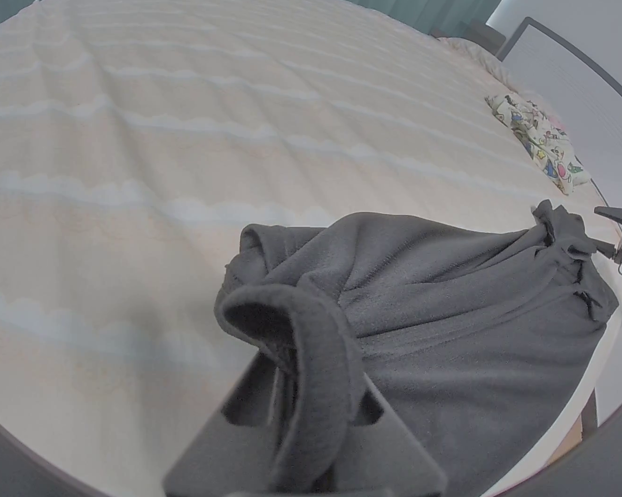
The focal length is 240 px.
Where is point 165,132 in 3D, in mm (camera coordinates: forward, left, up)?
(145, 106, 81)

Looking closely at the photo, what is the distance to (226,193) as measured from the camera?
142 millimetres

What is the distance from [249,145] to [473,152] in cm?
32.2

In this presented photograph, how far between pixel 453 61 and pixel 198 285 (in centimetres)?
108.1

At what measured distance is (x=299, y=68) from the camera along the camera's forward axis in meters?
0.247

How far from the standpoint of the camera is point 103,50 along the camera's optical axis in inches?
6.28

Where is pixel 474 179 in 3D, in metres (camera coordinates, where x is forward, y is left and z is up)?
(0.260, -0.203, 0.077)

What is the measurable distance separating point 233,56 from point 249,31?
110mm

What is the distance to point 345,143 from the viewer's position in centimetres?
20.2

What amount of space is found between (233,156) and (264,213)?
0.050 m

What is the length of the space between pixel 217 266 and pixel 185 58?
0.236m

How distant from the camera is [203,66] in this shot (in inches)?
7.56

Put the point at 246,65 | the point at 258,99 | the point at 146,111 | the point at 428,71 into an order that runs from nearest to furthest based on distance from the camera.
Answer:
the point at 146,111 < the point at 258,99 < the point at 246,65 < the point at 428,71

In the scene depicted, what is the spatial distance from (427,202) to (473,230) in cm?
5.8

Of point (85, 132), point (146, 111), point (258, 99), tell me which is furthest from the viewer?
point (258, 99)

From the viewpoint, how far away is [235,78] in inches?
7.80

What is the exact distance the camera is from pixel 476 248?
7.28 inches

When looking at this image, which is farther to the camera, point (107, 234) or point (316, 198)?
point (316, 198)

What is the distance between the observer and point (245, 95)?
0.189 meters

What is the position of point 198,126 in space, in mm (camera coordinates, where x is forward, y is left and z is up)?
(157, 86, 90)

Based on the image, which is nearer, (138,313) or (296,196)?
(138,313)

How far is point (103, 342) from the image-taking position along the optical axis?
0.290ft
